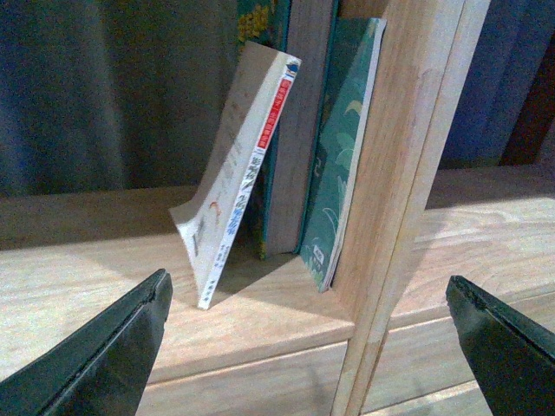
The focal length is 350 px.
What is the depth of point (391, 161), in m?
0.224
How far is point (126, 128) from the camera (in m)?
0.533
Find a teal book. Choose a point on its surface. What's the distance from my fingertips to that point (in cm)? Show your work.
Where the fingertips would meet: pixel (307, 285), depth: about 10.2 cm
Teal book: pixel (357, 38), depth: about 23.5 cm
Ahead = object depth - fingertip depth = 23.5 - 10.2 = 13.3 cm
Right of the fingertips: about 4.6 cm
Down from the fingertips: about -14.1 cm
Straight-line distance = sqrt(ahead^2 + right^2 + down^2) = sqrt(13.3^2 + 4.6^2 + (-14.1)^2) = 19.9 cm
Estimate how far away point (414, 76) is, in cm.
19.6
